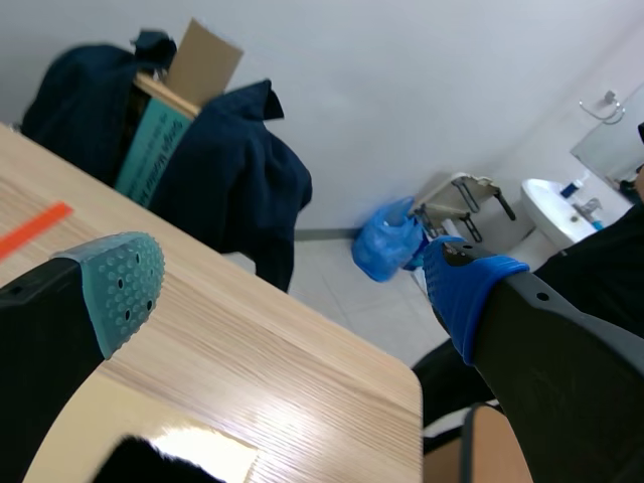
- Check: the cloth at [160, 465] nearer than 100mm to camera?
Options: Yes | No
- No
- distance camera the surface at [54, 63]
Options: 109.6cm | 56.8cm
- 56.8cm
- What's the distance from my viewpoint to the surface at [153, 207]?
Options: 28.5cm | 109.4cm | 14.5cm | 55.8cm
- 55.8cm
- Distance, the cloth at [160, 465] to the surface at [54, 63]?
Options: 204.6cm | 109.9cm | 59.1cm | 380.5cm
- 59.1cm
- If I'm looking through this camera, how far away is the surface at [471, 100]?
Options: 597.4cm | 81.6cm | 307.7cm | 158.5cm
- 158.5cm
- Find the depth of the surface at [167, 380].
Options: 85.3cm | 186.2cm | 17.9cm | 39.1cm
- 39.1cm
